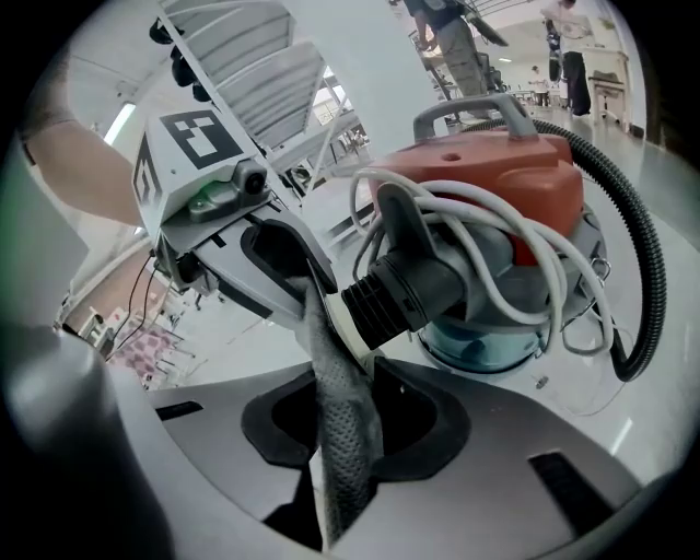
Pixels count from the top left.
[request] How far away from the viewer does pixel (259,267) sit?
[reply] 4.2 inches
[request] Measured from the camera, is pixel (308,135) farther than pixel (235,330)? True or false?
[reply] false
[request] As seen in the photo, which lies farther from the camera: pixel (222,350) or pixel (323,268)?
[reply] pixel (222,350)
[request] Depth reading at pixel (233,237)?
[reply] 4.1 inches
[request] Tell me the distance from the viewpoint to pixel (348,240).
[reply] 38.2 inches
